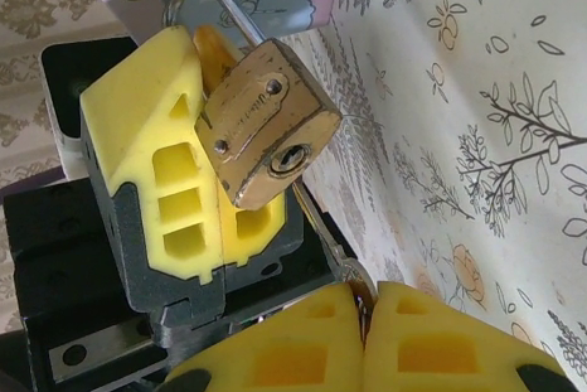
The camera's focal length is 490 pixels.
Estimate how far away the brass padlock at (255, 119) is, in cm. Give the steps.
Actual span ≈ 2.7 cm
Edge pixels: (221, 81), (303, 171)
Span in pixels = √((303 − 221)² + (171 − 81)²) = 122 px
Distance = focal length × actual span / span in pixels = 490 × 2.7 / 122 = 10.8 cm
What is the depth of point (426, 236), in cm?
16.5
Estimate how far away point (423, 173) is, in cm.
14.9
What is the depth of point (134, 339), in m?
0.147
